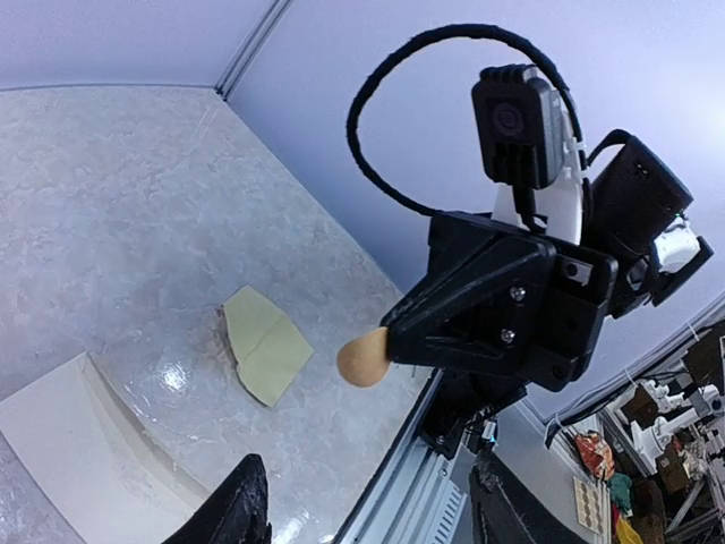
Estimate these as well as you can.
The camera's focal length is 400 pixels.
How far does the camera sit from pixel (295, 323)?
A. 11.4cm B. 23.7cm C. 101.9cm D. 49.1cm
D
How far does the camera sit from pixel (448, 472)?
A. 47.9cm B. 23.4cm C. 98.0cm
A
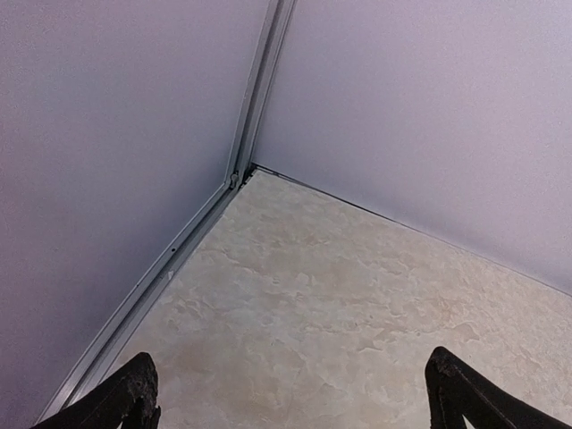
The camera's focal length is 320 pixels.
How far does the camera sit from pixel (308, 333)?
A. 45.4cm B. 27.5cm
B
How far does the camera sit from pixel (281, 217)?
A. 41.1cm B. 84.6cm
A
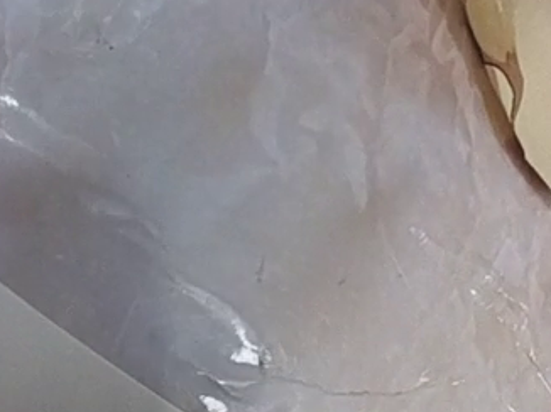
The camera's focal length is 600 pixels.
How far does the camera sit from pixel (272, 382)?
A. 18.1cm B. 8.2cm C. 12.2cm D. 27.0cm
C
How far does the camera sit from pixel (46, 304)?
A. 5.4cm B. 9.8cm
B
